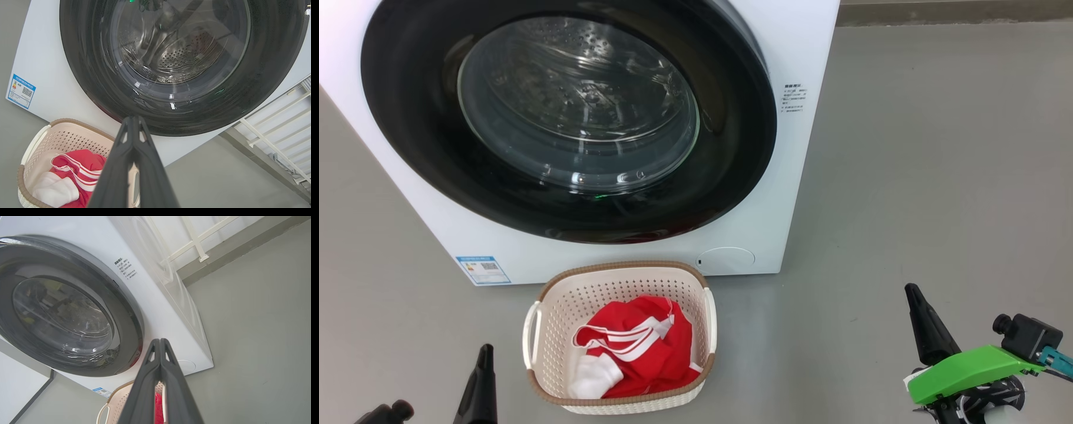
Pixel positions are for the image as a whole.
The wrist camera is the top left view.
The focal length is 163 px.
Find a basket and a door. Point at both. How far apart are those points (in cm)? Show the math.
Basket: at (35, 142), depth ≈ 33.9 cm
Door: at (85, 59), depth ≈ 34.8 cm
Offset in the image plane ≈ 20.4 cm
Depth offset = 34.8 - 33.9 = 0.9 cm
Straight-line distance = √(offset in the image plane² + depth offset²) = √(20.4² + 0.9²) = 20.4 cm
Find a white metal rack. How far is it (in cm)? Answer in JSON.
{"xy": [307, 109], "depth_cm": 114.5}
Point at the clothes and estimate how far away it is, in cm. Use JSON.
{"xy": [75, 162], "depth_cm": 39.0}
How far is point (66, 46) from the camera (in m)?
0.334
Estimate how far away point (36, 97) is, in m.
0.457
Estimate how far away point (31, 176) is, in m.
0.351
